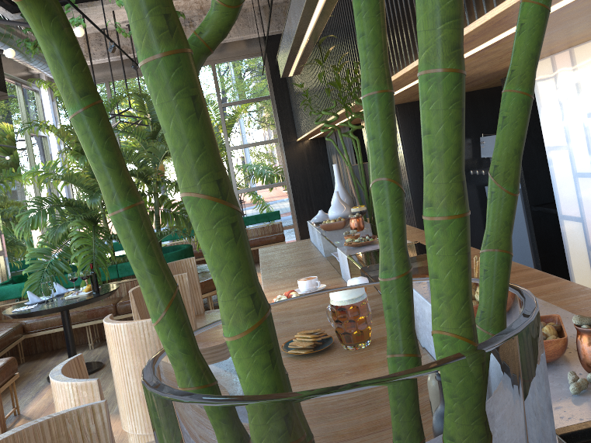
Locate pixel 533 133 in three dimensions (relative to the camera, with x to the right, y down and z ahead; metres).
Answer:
(1.93, -0.71, 5.49)

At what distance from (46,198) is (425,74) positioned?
362 inches

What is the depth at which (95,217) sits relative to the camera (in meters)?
8.87

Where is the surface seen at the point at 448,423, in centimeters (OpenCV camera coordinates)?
(6, 8, 27)

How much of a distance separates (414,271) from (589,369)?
1.27 m

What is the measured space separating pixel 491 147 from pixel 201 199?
6176mm

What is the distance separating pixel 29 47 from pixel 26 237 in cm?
226

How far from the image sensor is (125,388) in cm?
308

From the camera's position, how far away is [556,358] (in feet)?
4.17

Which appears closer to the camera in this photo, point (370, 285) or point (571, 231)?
point (370, 285)

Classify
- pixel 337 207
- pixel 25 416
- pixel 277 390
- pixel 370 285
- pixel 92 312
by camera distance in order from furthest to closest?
pixel 92 312 → pixel 25 416 → pixel 337 207 → pixel 370 285 → pixel 277 390

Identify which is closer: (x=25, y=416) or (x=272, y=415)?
(x=272, y=415)

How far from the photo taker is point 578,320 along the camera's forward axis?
3.95ft

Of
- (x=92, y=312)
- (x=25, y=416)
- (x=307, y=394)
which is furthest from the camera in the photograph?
(x=92, y=312)

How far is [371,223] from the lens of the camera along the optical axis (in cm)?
447

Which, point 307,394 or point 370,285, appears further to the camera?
point 370,285

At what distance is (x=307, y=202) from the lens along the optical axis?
12.7 m

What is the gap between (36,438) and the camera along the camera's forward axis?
187 centimetres

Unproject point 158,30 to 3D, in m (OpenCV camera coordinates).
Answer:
(-0.05, -0.07, 0.26)

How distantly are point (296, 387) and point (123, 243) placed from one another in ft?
0.51

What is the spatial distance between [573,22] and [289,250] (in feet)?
8.82

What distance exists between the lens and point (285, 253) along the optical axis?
4.83 m

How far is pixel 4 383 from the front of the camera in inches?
231
